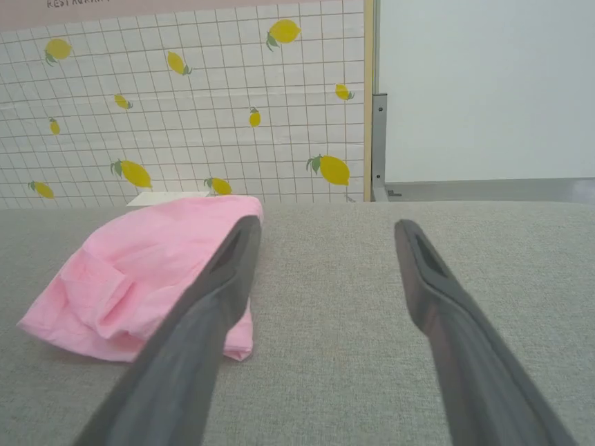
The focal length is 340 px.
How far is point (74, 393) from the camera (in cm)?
21.5
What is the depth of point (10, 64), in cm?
88.5
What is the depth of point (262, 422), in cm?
19.3
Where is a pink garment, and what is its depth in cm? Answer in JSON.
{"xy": [97, 312], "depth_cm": 23.0}
